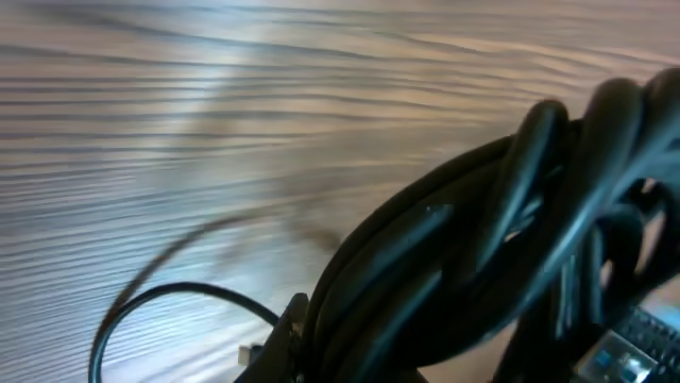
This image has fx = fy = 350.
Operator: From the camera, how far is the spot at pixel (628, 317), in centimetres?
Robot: The depth is 12.9 centimetres.
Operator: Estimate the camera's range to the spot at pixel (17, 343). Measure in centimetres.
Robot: Roughly 15.1 centimetres.
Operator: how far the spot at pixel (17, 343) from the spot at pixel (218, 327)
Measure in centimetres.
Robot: About 8.6 centimetres, straight-line.
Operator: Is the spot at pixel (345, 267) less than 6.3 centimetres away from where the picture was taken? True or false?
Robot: False.
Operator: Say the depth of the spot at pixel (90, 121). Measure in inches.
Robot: Looks like 5.3 inches.
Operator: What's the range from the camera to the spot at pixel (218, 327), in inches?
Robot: Roughly 7.7 inches.
